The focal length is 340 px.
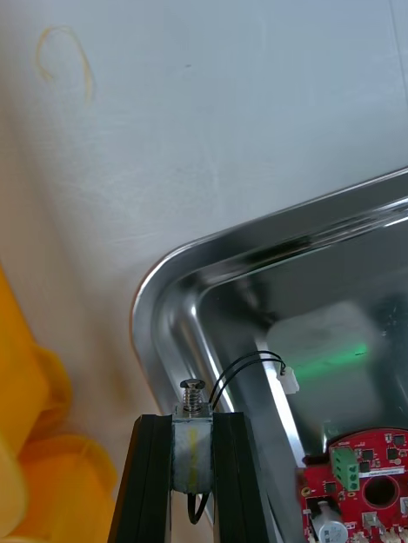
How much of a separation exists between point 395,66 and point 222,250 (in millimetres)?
116

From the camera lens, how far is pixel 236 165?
0.529 ft

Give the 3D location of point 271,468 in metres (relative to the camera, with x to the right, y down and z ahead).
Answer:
(0.040, 0.116, 0.201)

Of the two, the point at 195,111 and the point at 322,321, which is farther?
the point at 322,321

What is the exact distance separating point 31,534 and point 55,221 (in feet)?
0.430

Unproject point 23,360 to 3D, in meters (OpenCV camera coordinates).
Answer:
(-0.087, 0.042, 0.161)

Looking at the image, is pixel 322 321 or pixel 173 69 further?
pixel 322 321

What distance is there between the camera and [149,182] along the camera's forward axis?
16.2 centimetres

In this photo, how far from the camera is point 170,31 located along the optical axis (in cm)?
14.6

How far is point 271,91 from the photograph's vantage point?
153 mm

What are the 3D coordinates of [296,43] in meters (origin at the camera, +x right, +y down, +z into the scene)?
(0.041, -0.101, 0.148)

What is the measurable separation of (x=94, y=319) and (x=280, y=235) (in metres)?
0.105

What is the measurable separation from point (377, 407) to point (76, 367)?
16.9 cm

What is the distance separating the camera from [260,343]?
182mm

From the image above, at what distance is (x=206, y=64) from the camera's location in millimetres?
150

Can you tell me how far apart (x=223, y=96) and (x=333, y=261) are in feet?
0.312

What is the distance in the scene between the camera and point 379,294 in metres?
0.177

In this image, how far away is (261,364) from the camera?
18.5cm

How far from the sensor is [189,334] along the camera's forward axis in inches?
6.94

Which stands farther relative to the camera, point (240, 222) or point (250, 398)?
point (250, 398)

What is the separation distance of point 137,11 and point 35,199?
9.6 cm
